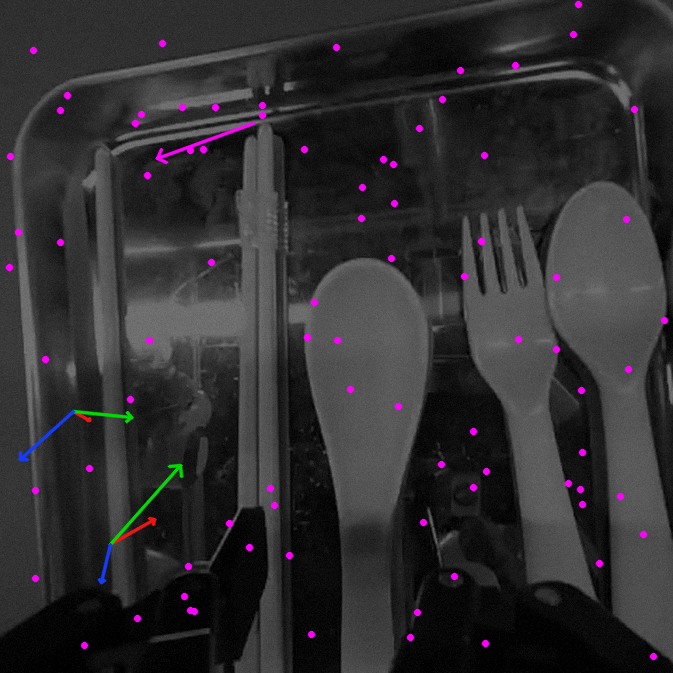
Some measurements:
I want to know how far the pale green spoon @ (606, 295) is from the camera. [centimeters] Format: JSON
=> {"value_cm": 15.1}
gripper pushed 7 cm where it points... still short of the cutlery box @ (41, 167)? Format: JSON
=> {"value": false}
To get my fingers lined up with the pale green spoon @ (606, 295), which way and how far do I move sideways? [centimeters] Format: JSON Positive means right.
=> {"right_cm": 7.5}
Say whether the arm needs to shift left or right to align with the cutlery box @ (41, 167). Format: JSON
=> {"value": "left"}
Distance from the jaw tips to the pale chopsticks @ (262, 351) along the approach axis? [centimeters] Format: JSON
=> {"value_cm": 2.6}
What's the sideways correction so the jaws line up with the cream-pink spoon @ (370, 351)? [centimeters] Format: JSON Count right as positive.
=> {"right_cm": 0.9}
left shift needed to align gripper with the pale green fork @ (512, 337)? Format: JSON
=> {"value": false}
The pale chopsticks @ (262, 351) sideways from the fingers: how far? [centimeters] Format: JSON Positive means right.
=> {"right_cm": -2.6}
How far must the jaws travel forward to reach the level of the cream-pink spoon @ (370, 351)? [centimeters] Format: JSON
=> {"value_cm": 0.9}
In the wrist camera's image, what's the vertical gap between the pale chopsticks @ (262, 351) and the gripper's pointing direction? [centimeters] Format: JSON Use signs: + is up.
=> {"up_cm": 4.8}
